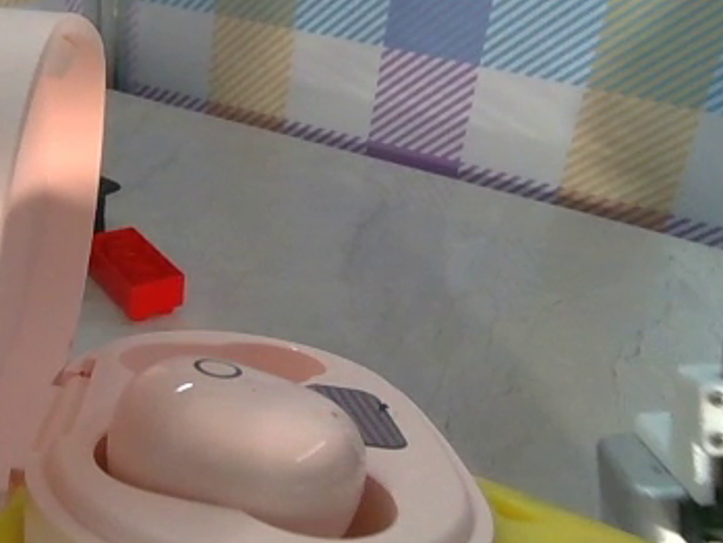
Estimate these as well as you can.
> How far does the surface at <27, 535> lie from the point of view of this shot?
6.0 cm
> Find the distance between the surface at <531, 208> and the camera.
63.7 cm
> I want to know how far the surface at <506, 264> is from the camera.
54.8 cm
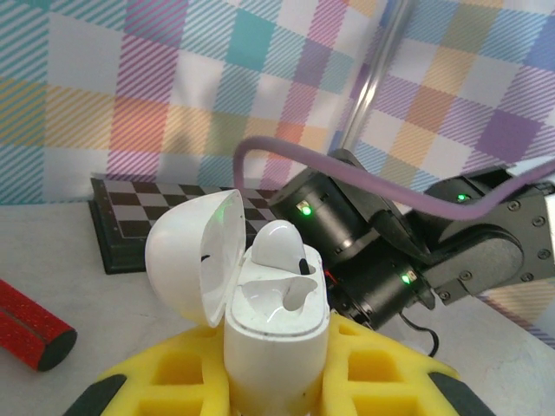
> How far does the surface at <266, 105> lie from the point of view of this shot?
70.5 cm
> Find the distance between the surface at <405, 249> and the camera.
21.9 cm
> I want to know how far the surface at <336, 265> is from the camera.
24.9 cm
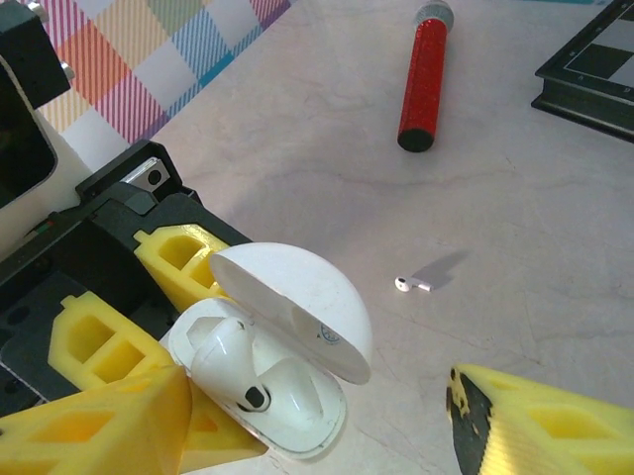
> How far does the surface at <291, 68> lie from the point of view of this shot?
61.4 cm
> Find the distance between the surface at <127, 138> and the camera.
67.9 cm
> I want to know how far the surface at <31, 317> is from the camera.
11.1 cm
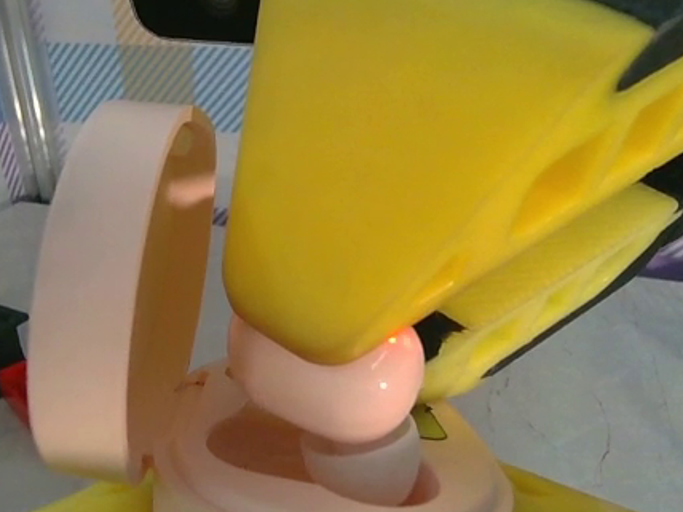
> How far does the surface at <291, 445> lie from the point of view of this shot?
6.7 cm
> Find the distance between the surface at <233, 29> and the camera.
13.9 cm
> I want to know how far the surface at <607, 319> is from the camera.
47.5 cm
